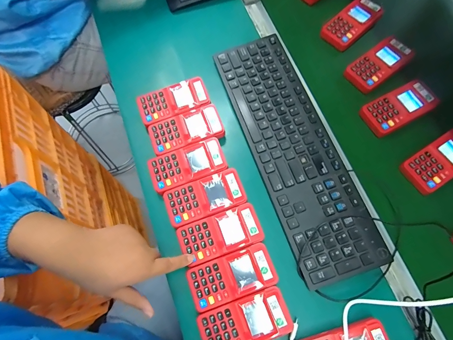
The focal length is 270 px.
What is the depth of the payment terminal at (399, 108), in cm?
47.3
